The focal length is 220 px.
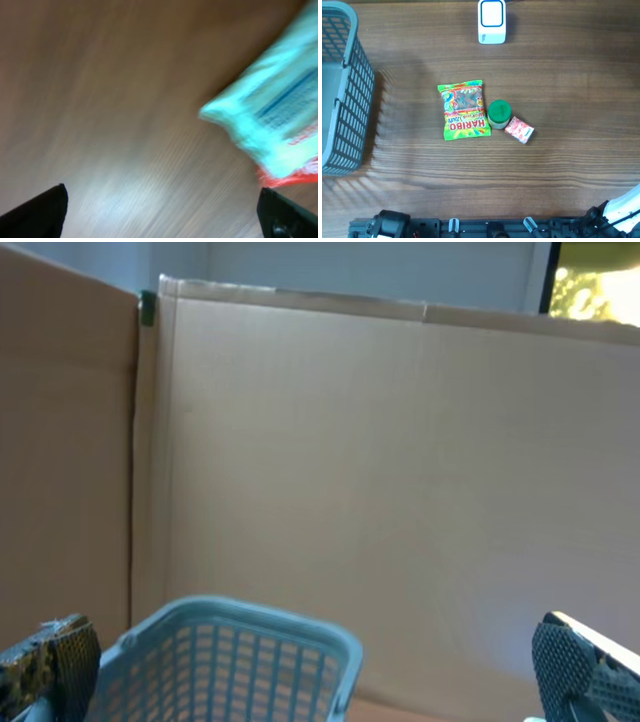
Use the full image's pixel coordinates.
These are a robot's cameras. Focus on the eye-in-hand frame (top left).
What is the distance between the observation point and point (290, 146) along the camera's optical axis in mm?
161

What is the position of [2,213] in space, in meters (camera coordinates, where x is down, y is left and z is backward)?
(0.126, 0.207, -0.287)

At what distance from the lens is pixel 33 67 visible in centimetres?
22.7

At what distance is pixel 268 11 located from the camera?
162 millimetres

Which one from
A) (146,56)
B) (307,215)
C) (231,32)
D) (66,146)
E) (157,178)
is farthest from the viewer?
(66,146)

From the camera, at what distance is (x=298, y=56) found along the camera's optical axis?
0.154 metres

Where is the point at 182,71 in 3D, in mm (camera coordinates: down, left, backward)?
(-42, -21, -188)

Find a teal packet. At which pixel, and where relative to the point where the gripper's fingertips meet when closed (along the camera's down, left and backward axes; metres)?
[297,92], offset (-0.054, -0.101, -0.061)

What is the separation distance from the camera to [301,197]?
183mm

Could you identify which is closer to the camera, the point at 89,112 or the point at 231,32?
the point at 231,32

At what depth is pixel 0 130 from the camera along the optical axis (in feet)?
0.844

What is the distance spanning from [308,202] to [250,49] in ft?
0.461

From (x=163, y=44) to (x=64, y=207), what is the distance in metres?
0.147

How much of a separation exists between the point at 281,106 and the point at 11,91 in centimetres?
27.0

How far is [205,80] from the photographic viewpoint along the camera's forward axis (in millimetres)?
184

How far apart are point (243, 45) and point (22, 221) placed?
0.177 meters

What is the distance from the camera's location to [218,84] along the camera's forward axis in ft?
0.598
